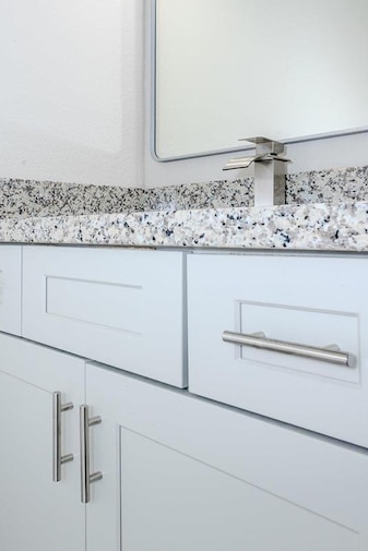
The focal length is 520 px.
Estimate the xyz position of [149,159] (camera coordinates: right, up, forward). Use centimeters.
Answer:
(-11, 35, 153)

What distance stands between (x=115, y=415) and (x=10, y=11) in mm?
1020

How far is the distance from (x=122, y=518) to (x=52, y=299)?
32 centimetres

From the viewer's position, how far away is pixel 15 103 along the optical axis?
3.97 ft

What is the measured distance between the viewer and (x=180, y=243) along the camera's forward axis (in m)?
0.59

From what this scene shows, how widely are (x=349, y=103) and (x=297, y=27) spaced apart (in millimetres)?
238

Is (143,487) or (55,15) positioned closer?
(143,487)

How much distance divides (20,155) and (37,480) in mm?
749

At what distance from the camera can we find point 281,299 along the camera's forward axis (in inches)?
20.5

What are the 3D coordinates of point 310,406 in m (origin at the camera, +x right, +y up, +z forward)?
(0.11, -0.12, 0.51)

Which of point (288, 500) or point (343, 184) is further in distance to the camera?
point (343, 184)

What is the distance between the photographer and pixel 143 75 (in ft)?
4.98

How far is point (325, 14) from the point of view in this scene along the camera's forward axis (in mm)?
1098

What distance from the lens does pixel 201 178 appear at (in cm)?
139

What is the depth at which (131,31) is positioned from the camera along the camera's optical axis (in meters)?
1.48

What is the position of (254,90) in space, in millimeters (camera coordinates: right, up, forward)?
(169, 451, 1234)

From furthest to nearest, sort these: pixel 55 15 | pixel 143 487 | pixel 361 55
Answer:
pixel 55 15 → pixel 361 55 → pixel 143 487

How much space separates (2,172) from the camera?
1192mm

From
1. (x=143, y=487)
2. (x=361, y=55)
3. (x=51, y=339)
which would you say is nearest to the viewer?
(x=143, y=487)

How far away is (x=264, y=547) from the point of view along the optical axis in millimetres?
548

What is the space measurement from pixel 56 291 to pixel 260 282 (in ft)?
1.27

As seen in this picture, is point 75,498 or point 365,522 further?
point 75,498

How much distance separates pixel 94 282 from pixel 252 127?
0.69m
